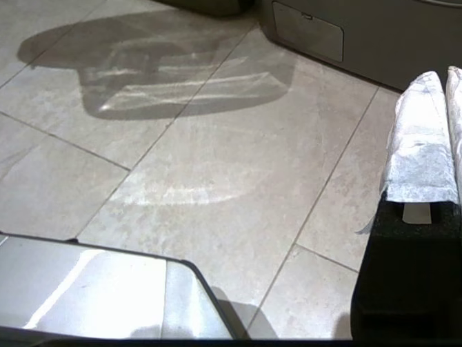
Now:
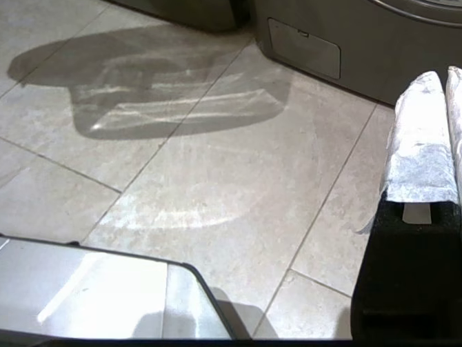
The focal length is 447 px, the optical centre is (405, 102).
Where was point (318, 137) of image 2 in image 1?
[321, 118]
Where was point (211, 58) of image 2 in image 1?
[216, 42]
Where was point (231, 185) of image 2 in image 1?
[237, 164]
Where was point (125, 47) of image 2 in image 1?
[132, 31]
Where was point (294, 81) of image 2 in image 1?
[298, 64]
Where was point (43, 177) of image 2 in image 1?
[54, 155]
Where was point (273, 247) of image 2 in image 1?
[278, 222]
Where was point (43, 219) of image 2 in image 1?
[55, 194]
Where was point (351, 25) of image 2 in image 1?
[354, 7]
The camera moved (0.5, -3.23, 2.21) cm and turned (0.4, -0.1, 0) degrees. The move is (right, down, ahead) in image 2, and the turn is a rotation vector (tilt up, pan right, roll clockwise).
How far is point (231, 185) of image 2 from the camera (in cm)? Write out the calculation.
Match in image 1: (237, 164)
Lens distortion: small
Without the rotation = (237, 164) rotated by (-0.4, 0.1, 0) degrees = (238, 167)
Disparity in y = 167 - 185 = -18 px
Pixels from centre = 167 - 102 = 65 px
Depth = (focal length · move down - pixels from centre · move ahead) / disparity = (447 · (-3.23) - 65 · 2.21) / (-18) = (-1443.81 - 143.65) / (-18) = -1587.46 / (-18) = 88.2 cm
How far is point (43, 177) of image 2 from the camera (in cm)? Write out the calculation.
Match in image 1: (54, 155)
Lens distortion: small
Without the rotation = (54, 155) rotated by (-0.4, 0.1, 0) degrees = (55, 158)
Disparity in y = 158 - 177 = -19 px
Pixels from centre = 158 - 102 = 56 px
Depth = (focal length · move down - pixels from centre · move ahead) / disparity = (447 · (-3.23) - 56 · 2.21) / (-19) = (-1443.81 - 123.76) / (-19) = -1567.57 / (-19) = 82.5 cm
